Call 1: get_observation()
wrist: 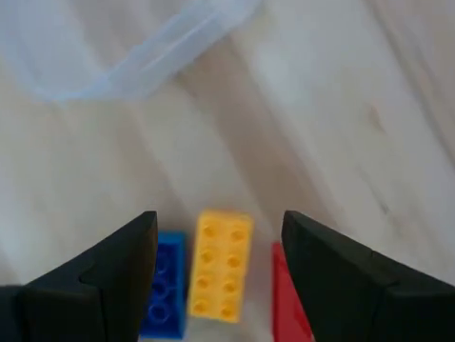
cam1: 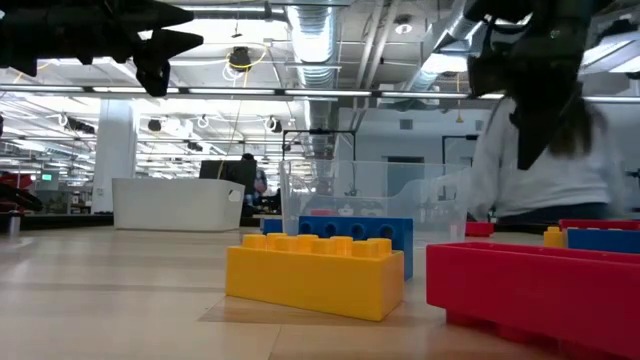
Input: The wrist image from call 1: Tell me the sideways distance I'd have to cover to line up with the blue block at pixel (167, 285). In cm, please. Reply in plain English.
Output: Just about 2.6 cm left.
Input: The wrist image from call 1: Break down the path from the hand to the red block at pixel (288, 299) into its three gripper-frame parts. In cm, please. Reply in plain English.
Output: Should be 4.8 cm right, 8.3 cm down and 5.2 cm forward.
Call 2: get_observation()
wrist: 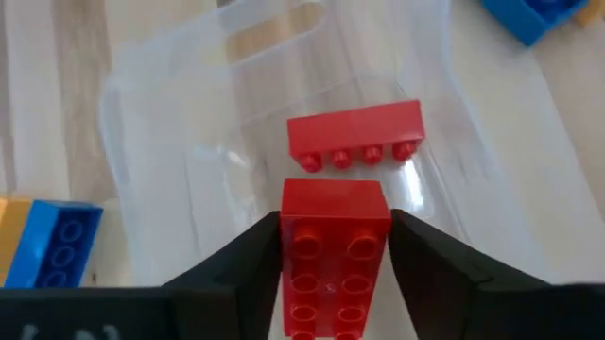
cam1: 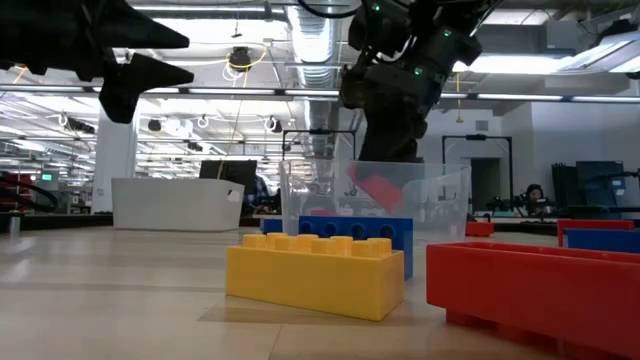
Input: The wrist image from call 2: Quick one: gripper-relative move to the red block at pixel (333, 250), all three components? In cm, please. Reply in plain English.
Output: 0.2 cm left, 0.1 cm down and 1.5 cm back to get there.
